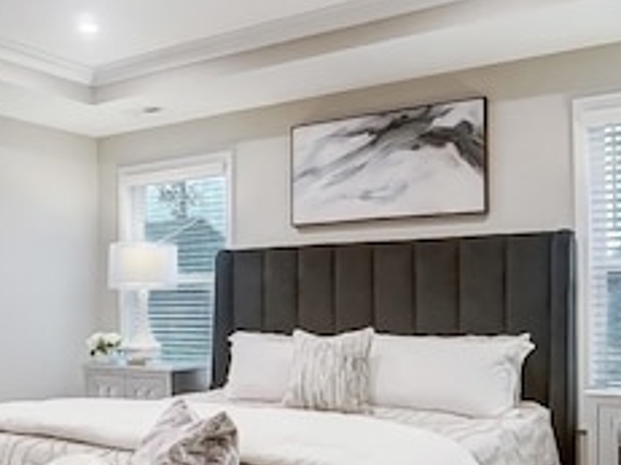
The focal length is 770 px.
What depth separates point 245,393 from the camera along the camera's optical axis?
4075 mm

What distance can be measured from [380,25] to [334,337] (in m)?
1.59

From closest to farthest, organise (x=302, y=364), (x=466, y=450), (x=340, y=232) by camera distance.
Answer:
(x=466, y=450), (x=302, y=364), (x=340, y=232)

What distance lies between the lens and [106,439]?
260cm

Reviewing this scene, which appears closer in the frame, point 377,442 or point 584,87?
point 377,442

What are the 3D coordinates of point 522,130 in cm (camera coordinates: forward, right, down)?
(418, 110, -52)

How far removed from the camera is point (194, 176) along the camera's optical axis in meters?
5.37

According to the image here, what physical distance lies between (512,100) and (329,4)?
43.8 inches

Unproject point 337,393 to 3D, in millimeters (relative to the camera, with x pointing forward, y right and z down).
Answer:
(3620, 119, 778)

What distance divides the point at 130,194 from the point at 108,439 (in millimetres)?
3283

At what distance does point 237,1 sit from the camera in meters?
3.82

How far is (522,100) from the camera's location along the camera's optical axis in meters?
4.20

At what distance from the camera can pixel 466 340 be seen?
379 cm

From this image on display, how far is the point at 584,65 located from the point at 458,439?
7.04 ft

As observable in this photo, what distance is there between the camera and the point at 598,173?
4.01 metres

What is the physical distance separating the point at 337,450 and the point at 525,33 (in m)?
2.40

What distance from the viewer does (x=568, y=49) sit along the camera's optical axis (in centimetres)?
406

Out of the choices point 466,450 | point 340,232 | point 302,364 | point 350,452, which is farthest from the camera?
point 340,232

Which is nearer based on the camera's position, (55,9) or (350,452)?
(350,452)

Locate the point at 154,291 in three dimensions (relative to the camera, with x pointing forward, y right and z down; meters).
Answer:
(5.54, -1.15, 0.45)

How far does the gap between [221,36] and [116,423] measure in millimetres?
2383

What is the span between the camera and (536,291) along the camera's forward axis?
12.8 feet
